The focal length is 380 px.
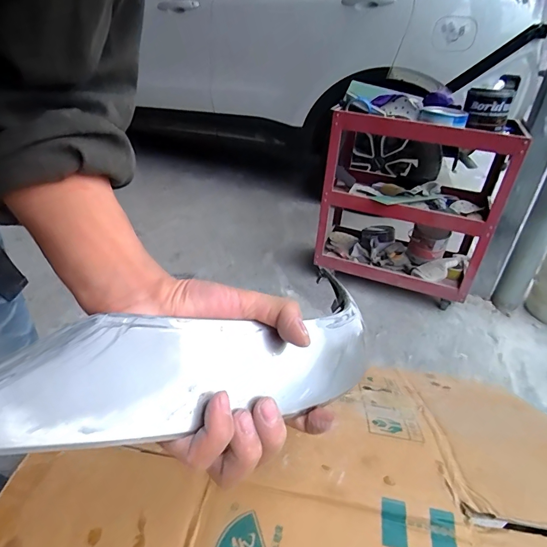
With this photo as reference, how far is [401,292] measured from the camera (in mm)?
1832

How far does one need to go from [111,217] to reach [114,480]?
255 millimetres

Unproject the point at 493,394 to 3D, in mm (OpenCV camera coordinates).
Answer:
(335, 185, 580)

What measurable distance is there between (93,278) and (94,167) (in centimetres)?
8.0

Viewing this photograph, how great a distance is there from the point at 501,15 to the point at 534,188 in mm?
815

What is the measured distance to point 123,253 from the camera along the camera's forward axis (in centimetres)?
24.2

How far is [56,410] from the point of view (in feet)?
0.598

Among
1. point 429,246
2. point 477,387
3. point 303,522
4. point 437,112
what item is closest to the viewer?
point 303,522

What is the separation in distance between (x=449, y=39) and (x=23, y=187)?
2080mm

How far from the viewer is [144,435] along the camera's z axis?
0.643 ft

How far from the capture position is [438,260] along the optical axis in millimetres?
1761

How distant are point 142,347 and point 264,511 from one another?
219 mm

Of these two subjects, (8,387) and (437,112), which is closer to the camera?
(8,387)

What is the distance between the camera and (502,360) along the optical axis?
145.9cm

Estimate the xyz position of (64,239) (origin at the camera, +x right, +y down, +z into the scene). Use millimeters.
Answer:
(-132, -21, 240)

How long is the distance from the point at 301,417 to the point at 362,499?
160mm

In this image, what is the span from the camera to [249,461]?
0.209m

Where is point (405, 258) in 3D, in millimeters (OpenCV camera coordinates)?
(615, -68, 1764)

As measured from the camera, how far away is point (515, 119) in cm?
154.9

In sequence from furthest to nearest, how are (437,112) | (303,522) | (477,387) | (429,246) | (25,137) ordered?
(429,246) → (437,112) → (477,387) → (303,522) → (25,137)

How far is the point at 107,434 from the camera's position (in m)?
0.188

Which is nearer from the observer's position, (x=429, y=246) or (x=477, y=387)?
(x=477, y=387)

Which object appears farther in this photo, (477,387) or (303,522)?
(477,387)
